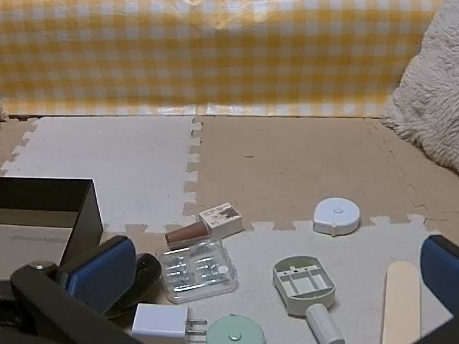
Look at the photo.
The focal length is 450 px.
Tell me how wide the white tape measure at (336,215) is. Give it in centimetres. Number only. 5.4
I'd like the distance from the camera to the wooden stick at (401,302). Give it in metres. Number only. 0.385
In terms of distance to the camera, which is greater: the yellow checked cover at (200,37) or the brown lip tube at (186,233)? yellow checked cover
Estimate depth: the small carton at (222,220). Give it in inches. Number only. 18.6
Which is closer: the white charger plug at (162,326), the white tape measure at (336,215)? white charger plug
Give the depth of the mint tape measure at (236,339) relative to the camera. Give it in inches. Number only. 13.5
